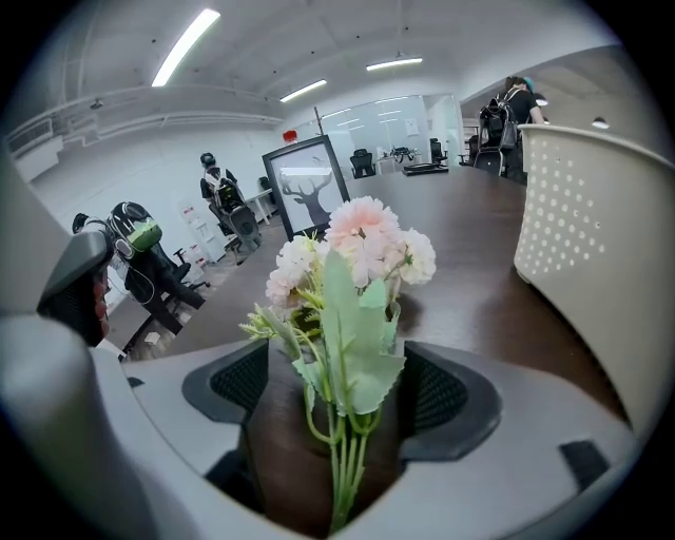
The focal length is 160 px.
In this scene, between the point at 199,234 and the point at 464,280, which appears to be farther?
the point at 199,234

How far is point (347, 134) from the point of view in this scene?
12.098 feet

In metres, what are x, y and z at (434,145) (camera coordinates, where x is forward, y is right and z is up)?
(3.375, 2.749, 3.351)

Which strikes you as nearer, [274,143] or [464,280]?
[464,280]

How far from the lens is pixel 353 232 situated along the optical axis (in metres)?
0.124

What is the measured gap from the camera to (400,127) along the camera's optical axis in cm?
321.6

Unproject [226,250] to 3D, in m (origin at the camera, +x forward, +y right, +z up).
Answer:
(3.009, -2.311, 0.323)

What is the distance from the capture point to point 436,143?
3.346 meters

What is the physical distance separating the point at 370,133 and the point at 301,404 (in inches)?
201.06

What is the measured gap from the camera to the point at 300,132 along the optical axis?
13.093ft

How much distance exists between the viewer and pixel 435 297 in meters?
0.139

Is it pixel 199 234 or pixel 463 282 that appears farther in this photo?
pixel 199 234

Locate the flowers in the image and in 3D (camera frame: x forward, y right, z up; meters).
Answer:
(353, 254), at (0.119, 0.014, 0.008)

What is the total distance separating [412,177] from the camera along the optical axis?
0.599 meters

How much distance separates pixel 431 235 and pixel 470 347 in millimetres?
175

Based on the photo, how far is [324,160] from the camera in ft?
1.013

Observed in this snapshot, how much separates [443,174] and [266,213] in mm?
4291

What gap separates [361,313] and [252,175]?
4828 mm
